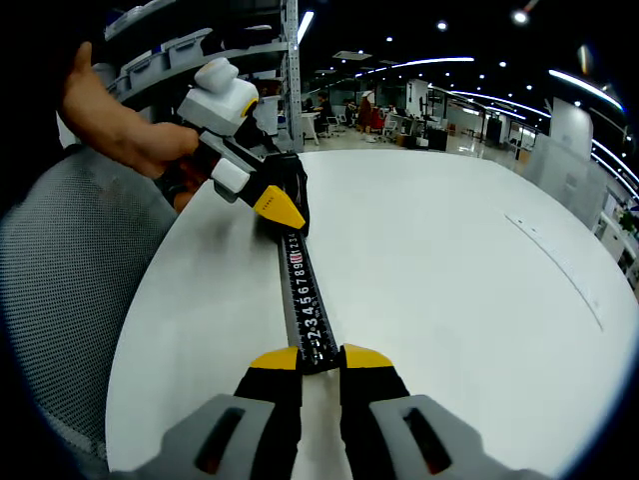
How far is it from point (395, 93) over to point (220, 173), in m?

Best guess: 6.611 metres.

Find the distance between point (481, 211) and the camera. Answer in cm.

Depth: 28.9 centimetres.

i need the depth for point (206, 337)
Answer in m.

It's 0.137 metres away.

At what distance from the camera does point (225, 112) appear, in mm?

Estimated at 156 millimetres.

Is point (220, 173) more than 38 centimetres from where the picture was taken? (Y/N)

N

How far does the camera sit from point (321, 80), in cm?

I'd say 469.2 centimetres.

